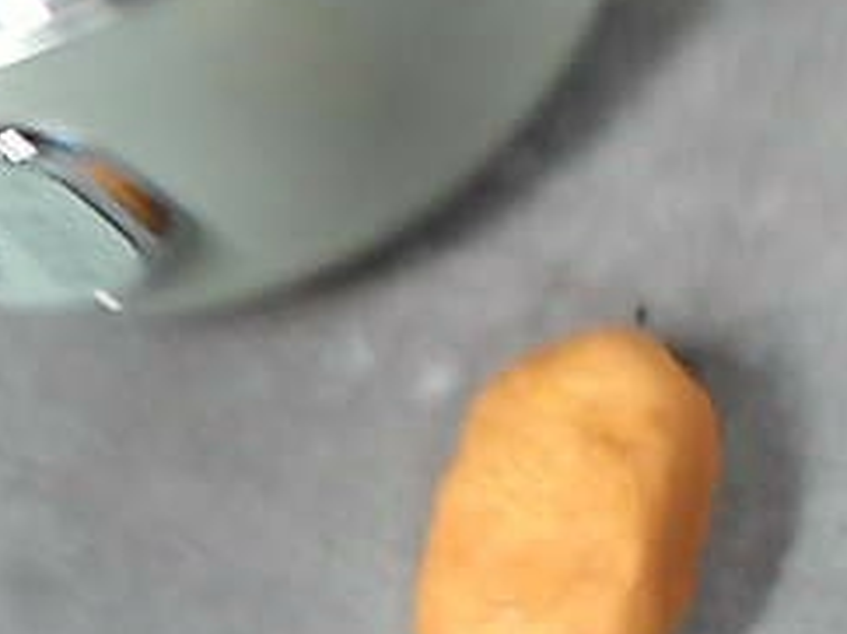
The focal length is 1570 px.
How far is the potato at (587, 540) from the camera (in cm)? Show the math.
Physical size ~ 5.8 cm
Edges: (435, 505), (701, 567)
Apparent size = sqrt((701 - 435)**2 + (567 - 505)**2) = 273 px
Depth = focal length * physical size / apparent size = 1570 * 5.8 / 273 = 33.4 cm
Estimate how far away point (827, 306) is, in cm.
37.6
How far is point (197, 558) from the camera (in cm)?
39.9
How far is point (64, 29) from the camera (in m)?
0.308
